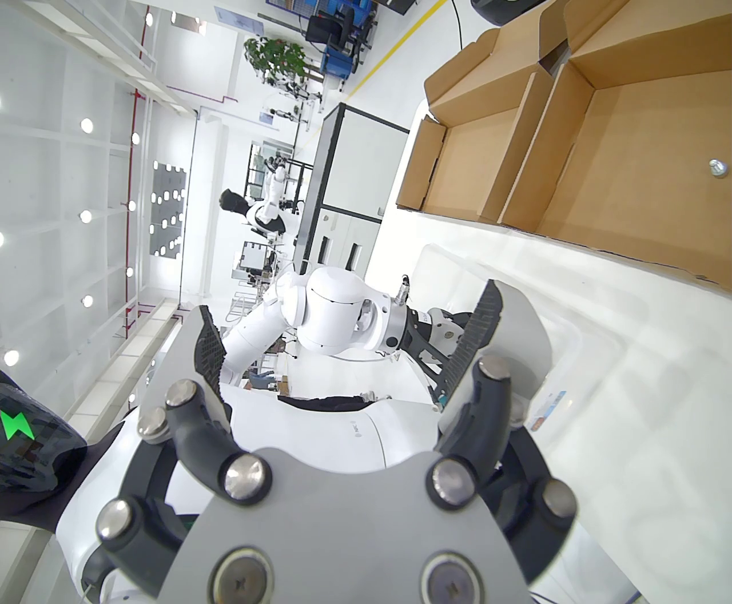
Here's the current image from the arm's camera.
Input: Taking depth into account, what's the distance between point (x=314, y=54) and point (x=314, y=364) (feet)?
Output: 15.6
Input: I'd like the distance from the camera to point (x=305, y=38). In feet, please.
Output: 11.7
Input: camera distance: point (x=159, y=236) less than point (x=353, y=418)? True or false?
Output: False.
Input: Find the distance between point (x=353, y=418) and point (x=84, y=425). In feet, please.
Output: 20.0
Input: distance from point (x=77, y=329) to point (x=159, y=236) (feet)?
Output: 7.5
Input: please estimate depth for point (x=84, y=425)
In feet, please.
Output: 14.2
